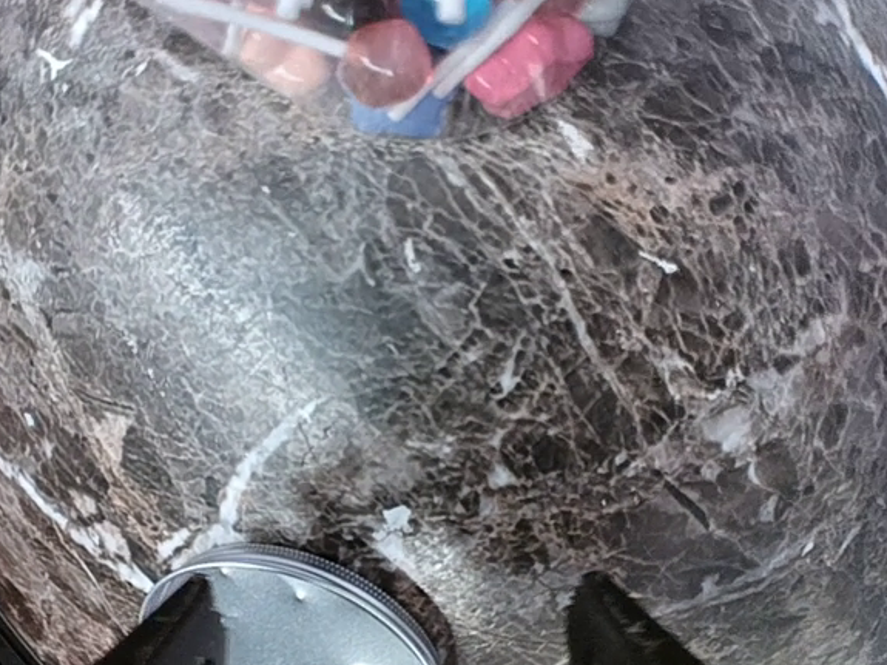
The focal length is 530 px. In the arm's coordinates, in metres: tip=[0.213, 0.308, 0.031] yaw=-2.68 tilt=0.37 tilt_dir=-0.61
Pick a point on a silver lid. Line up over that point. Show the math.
Silver lid: at (318, 636)
Where the gripper would land: (413, 553)
Error right in the image ≈ -0.025 m
Error up in the image ≈ -0.030 m
Image right, in the arm's axes = (cos(yaw), sin(yaw)) = (cos(-2.68), sin(-2.68)) = (-0.895, -0.445)
Image up, in the arm's axes = (-sin(yaw), cos(yaw)) = (0.445, -0.895)
Move = error right × image right + error up × image up = -0.025 × (-0.895, -0.445) + (-0.030) × (0.445, -0.895) = (0.009, 0.038) m
New position = tip + move = (0.213, 0.308) + (0.009, 0.038) = (0.222, 0.346) m
Distance to move = √(0.009² + 0.038²) = 0.039 m
Lined up already (within 0.02 m)? 0.039 ≥ 0.02, so no
